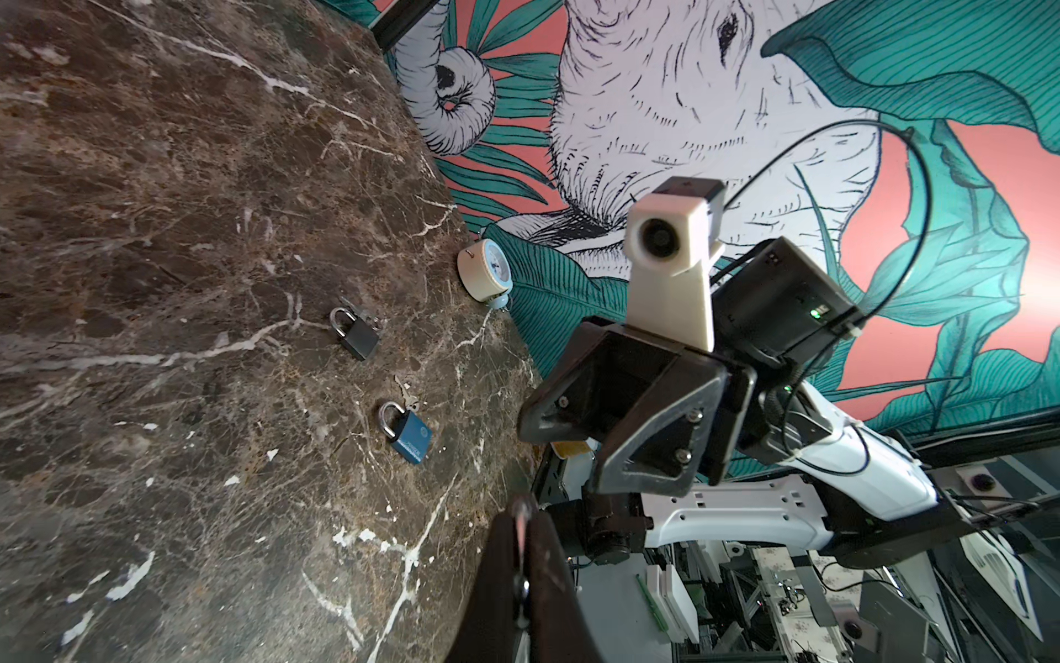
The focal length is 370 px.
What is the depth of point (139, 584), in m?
0.192
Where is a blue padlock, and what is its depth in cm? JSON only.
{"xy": [410, 436], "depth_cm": 36.6}
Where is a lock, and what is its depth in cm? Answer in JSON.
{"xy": [359, 339], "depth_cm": 35.7}
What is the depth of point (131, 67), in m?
0.277
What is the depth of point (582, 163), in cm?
65.1
